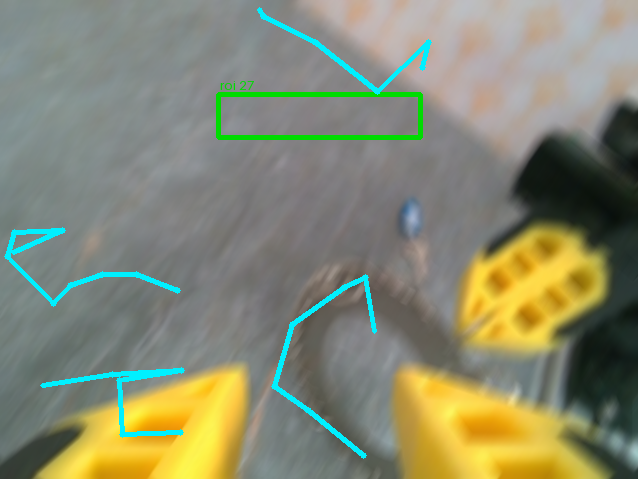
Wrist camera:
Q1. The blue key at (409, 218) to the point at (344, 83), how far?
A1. 25.9 cm

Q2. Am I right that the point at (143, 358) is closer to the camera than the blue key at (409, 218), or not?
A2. Yes

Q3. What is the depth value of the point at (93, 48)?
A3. 42.8 cm

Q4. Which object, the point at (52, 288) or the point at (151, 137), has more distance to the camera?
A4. The point at (151, 137)

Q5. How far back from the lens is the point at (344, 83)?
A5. 58.2 cm

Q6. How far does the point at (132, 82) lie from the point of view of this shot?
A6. 41.7 cm

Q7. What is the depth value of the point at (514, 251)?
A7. 17.1 cm

